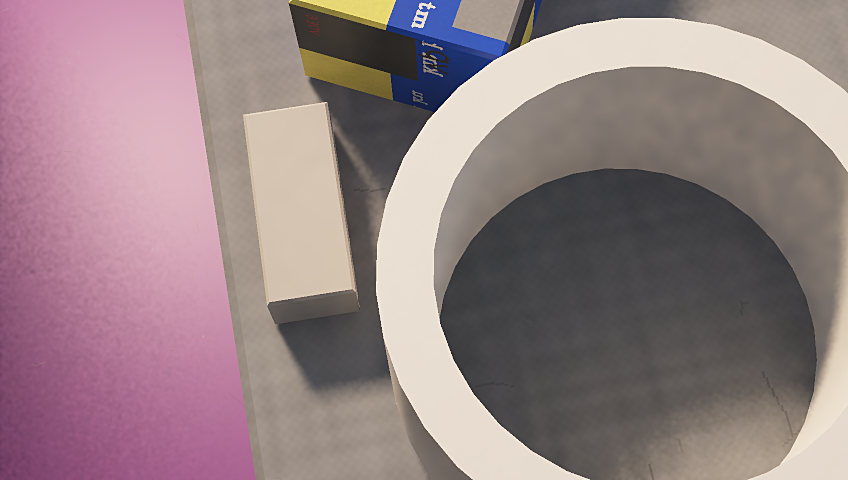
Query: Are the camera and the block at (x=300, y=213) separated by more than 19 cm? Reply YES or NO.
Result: YES
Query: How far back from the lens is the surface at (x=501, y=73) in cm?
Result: 25.2
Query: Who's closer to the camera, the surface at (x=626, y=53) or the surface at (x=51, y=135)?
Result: surface at (x=626, y=53)
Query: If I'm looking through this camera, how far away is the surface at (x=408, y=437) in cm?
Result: 27.8
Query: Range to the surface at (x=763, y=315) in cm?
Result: 28.6
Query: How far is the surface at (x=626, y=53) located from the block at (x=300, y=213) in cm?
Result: 7.2
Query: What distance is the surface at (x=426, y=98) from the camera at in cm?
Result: 29.7
